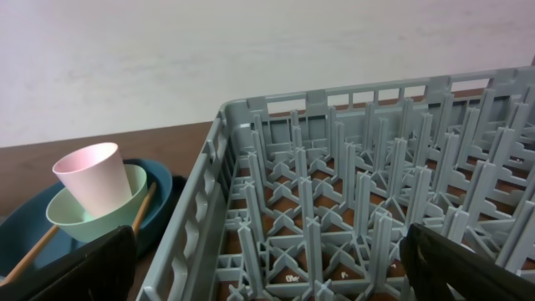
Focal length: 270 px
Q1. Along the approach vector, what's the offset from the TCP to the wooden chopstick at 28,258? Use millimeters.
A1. 124 mm.

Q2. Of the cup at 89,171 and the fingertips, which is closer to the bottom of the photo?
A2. The fingertips.

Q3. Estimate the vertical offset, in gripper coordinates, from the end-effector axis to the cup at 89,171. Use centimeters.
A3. Down by 8.2 cm.

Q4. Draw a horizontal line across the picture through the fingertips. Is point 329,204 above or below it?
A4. Above.

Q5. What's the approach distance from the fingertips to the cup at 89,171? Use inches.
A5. 7.9 in.

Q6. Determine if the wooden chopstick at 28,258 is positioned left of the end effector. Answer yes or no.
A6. Yes.

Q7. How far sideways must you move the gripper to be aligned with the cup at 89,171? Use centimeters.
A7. Left by 20.5 cm.

